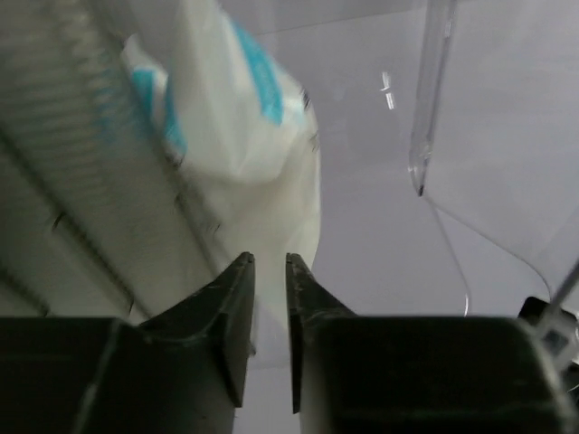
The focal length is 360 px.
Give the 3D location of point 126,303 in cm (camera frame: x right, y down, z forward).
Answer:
(-8.7, 4.6, 19.6)

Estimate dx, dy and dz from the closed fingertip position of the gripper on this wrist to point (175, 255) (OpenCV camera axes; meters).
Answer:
(-0.049, 0.001, 0.029)

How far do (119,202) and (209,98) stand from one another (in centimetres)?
5.7

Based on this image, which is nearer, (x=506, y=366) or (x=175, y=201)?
(x=506, y=366)

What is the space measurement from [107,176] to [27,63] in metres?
0.04

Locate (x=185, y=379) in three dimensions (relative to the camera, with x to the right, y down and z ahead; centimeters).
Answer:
(-1.5, 2.4, 5.4)

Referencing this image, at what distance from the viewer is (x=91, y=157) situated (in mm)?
129

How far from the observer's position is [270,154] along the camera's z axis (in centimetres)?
15.1

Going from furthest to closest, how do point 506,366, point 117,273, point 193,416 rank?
point 117,273
point 193,416
point 506,366

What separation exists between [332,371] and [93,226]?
148mm

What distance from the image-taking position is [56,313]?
0.631 feet

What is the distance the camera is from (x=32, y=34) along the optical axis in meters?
0.10

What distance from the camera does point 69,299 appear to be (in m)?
0.18

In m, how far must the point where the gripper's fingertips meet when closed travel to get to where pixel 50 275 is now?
0.11

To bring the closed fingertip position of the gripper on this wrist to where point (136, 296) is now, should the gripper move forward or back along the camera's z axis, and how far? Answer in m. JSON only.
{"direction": "forward", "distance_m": 0.047}

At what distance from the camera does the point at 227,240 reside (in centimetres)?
17.5

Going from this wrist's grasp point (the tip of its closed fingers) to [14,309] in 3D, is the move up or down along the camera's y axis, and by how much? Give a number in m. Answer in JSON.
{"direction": "down", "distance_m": 0.029}

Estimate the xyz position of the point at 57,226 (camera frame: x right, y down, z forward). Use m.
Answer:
(-0.095, 0.003, 0.148)

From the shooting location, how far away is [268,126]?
0.15 m

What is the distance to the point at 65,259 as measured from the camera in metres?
0.16

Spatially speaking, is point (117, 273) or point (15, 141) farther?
point (117, 273)

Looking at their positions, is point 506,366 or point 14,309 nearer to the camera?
point 506,366

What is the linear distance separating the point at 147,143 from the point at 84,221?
1.93 inches

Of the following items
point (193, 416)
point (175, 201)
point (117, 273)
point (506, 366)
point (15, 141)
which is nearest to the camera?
point (506, 366)

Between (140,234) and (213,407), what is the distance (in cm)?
10.9

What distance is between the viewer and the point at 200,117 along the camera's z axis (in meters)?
0.14

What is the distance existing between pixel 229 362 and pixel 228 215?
94 millimetres
